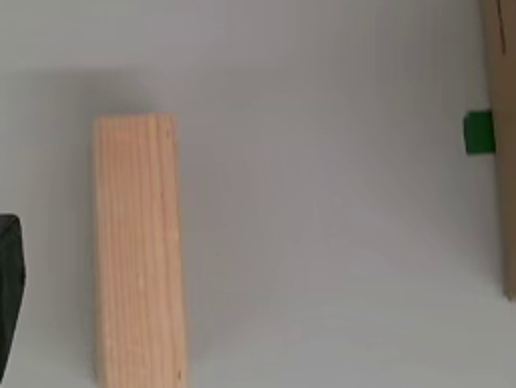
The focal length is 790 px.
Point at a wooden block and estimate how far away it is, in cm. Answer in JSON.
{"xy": [135, 147], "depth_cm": 35.0}
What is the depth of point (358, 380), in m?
0.412
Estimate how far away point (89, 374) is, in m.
0.387
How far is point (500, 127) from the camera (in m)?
0.441
